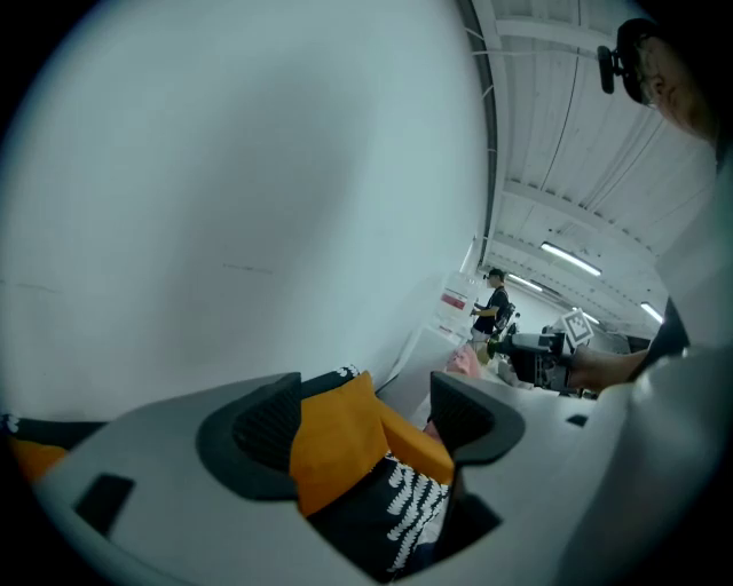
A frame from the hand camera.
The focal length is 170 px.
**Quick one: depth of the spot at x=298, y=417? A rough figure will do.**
The camera is separated from the spot at x=298, y=417 by 75 mm.

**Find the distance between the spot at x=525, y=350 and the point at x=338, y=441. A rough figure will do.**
The Euclidean distance from the spot at x=525, y=350 to the point at x=338, y=441 measures 540 mm.

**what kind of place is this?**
a white indoor space, like a warehouse or workshop

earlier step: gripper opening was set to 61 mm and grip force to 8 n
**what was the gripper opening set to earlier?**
it was set to 61 mm.

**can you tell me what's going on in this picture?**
a gripper's dark jaws are over some orange and black fabric with white markings next to a white wall, with one person close by on the right and another standing in the background.

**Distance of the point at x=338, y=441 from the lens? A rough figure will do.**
The depth of the point at x=338, y=441 is 423 mm.

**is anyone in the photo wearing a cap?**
yes, the person in the background has a dark cap on.

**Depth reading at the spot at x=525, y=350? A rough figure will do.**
The estimated depth of the spot at x=525, y=350 from the camera is 240 mm.

